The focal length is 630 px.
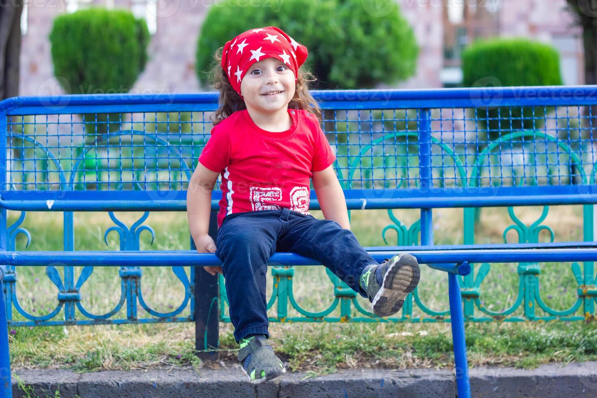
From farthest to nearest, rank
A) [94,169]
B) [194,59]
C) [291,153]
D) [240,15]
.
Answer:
[194,59], [240,15], [94,169], [291,153]

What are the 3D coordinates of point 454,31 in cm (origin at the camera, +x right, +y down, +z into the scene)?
(526, -564, 2106)

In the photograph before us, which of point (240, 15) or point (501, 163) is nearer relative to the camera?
point (501, 163)

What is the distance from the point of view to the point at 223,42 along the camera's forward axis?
536 inches

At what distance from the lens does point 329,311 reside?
9.30 ft

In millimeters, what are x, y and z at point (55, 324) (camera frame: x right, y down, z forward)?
(-1098, 565, 2820)

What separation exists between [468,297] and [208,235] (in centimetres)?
139

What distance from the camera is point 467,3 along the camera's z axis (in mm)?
22016

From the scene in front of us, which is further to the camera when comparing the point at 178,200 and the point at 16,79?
the point at 16,79

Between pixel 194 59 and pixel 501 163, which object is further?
pixel 194 59

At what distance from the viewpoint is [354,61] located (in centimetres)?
1370

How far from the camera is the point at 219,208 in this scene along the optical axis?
262 centimetres

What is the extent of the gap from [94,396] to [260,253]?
1.04m

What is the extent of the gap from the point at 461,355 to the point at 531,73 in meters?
13.8

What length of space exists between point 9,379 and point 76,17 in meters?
13.8

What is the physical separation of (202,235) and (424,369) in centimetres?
113

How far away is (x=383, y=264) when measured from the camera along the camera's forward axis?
6.43 ft

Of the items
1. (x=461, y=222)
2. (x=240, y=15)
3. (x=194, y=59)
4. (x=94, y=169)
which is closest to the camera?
(x=94, y=169)

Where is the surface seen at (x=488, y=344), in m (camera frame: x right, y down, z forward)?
(0.86, 0.66, 2.83)

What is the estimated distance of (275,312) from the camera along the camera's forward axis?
3.45 metres

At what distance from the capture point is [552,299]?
342 cm

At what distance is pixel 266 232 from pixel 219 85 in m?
0.71

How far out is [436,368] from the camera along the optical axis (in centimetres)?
267
